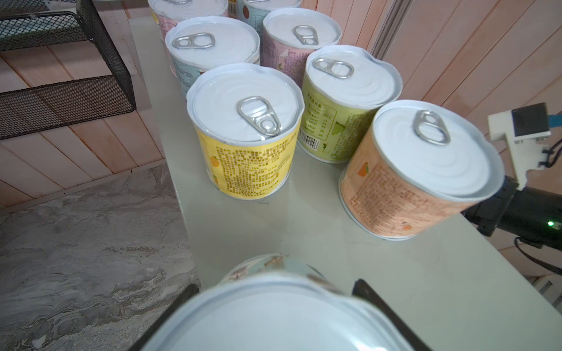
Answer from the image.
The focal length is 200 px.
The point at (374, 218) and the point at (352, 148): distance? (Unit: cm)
Estimated: 5.9cm.

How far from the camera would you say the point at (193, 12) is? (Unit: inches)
The depth is 7.4in.

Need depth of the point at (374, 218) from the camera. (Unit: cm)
Maybe 14.2cm.

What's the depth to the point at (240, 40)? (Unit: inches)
6.6in from the camera.

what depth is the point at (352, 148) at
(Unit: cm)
Close to 17.1cm.

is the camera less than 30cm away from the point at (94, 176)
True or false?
false

